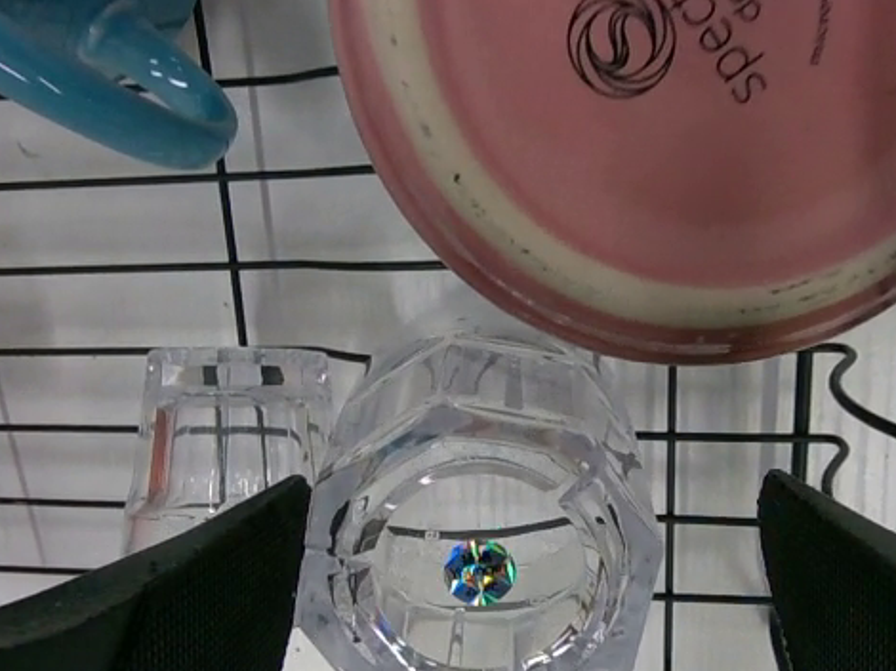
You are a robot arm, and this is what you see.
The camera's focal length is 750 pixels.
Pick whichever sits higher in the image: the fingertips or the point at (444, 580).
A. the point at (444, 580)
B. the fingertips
B.
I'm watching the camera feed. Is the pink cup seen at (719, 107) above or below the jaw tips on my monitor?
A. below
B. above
B.
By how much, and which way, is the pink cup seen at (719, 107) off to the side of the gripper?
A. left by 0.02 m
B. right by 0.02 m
B.
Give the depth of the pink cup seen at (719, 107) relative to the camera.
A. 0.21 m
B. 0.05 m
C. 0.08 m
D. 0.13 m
C.
